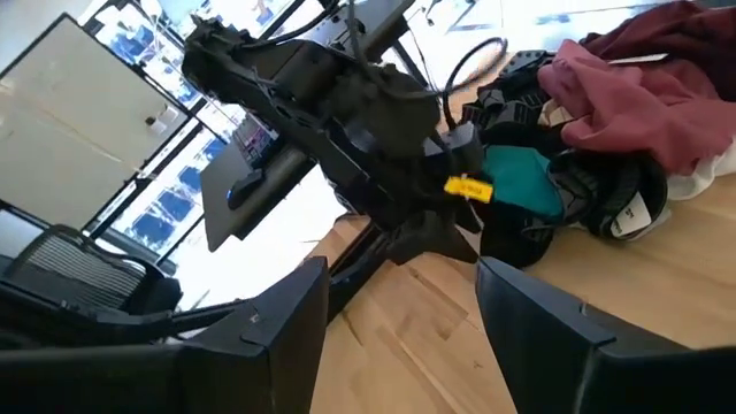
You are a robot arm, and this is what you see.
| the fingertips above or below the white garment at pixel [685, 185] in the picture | below |
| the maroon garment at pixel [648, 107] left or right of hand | right |
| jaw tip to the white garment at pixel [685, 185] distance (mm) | 387 |
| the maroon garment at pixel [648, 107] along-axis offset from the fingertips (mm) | 260 |
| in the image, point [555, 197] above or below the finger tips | above |
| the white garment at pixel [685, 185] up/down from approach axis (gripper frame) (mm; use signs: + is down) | 52 |
